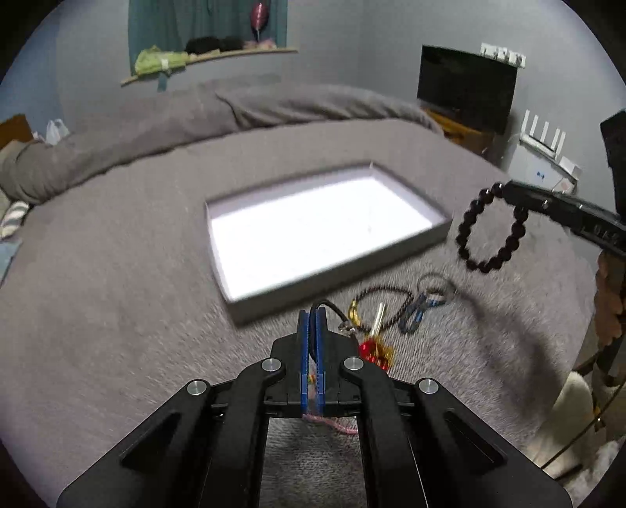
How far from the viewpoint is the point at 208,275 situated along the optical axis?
262mm

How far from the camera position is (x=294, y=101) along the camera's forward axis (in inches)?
25.61

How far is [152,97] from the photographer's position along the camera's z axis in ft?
2.701

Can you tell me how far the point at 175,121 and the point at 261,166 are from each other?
408 millimetres

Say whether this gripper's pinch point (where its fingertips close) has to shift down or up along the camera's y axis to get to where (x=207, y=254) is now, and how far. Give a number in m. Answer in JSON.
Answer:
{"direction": "up", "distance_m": 0.039}

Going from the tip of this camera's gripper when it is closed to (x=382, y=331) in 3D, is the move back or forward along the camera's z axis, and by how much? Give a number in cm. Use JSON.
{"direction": "forward", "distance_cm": 8.0}

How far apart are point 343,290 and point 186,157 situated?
1.778 ft

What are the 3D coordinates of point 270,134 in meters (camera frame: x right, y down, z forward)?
(-0.116, -0.342, 0.600)

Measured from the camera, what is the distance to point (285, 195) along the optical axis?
1.193 ft

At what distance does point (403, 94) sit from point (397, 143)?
5.330 ft

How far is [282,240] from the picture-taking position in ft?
0.985

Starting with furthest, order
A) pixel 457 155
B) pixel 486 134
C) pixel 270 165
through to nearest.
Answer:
pixel 486 134
pixel 457 155
pixel 270 165

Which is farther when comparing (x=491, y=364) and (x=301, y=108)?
(x=301, y=108)

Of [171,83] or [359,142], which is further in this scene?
[171,83]

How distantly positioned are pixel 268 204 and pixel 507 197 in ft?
1.013

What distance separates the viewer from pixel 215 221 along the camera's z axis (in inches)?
12.84

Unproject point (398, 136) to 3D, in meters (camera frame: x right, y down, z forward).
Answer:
(0.254, -0.362, 0.619)

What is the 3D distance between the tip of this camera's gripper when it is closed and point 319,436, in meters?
0.098

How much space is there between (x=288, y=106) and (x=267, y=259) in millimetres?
605

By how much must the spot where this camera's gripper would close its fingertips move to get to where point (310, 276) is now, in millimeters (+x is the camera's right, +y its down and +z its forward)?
(-2, -18, 81)

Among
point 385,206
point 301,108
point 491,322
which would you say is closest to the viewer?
point 491,322

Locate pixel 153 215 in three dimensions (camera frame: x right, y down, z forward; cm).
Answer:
(-27.9, -7.4, 35.1)

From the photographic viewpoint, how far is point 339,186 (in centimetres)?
38.9

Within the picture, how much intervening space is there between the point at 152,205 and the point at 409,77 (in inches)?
82.96

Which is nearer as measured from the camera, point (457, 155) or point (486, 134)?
point (457, 155)

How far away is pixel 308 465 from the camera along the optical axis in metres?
0.126

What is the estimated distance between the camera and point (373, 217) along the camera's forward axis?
0.333m
